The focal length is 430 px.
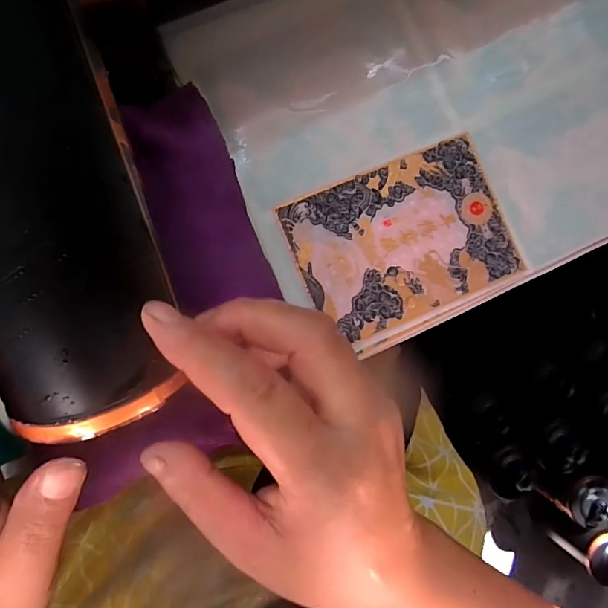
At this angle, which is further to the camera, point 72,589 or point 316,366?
point 72,589

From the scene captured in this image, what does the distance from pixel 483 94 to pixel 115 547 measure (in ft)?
1.32

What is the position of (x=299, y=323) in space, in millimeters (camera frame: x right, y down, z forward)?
(-2, 7, 155)

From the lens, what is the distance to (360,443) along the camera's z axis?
157mm

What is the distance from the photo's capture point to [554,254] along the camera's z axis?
11.01 inches

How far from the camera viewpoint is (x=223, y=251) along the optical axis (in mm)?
212

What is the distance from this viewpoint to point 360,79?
0.904 ft

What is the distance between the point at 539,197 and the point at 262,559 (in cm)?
26.6

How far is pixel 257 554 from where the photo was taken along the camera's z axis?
16.4 centimetres

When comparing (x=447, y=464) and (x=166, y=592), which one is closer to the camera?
(x=166, y=592)

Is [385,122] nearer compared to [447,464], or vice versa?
[385,122]

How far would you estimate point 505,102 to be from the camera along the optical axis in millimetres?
284

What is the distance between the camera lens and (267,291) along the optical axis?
0.749 ft

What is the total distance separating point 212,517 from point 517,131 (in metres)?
0.29

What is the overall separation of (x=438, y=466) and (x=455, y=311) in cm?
16.1

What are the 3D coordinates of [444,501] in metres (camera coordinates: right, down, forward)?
(0.108, 0.152, 0.339)

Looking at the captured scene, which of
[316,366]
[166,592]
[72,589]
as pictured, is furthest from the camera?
[72,589]

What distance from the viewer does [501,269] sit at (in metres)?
0.28

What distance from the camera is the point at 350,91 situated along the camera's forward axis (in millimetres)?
274

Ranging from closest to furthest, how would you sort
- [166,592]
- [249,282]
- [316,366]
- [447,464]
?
[316,366] → [249,282] → [166,592] → [447,464]

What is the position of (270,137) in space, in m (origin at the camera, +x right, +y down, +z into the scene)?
(-0.021, -0.102, 0.264)

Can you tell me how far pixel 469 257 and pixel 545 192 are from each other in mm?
69

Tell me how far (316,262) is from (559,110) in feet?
0.62
